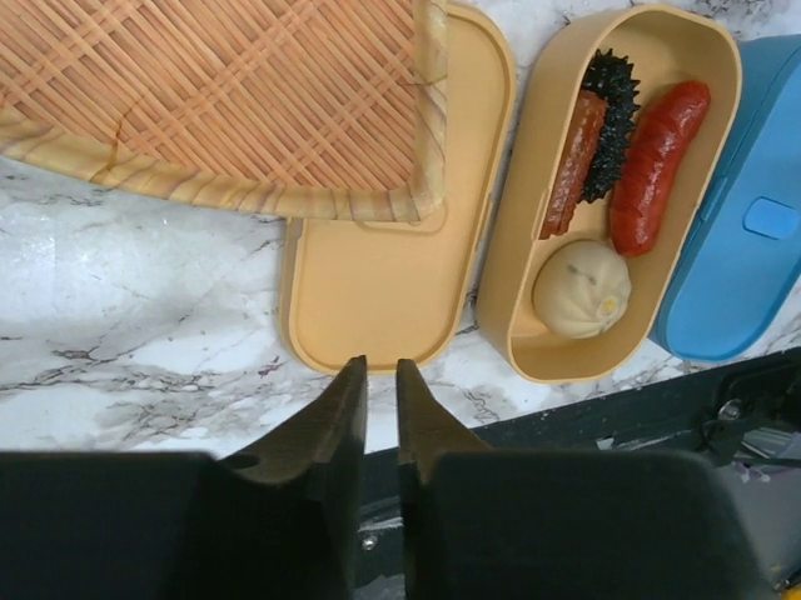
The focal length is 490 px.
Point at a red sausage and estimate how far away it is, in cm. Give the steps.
Position in the image: (668, 125)
Opposite edges: (618, 252), (687, 82)
Size in the image = √((687 - 618)² + (252 - 82)²) = 183 px
Actual size ≈ 9.2 cm
Depth = focal length · actual size / size in the image = 490 · 9.2 / 183 = 24.6 cm
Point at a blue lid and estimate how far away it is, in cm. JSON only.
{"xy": [739, 269], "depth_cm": 28.9}
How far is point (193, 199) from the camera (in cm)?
17.0
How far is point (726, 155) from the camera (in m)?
0.258
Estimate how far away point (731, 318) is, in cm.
30.8
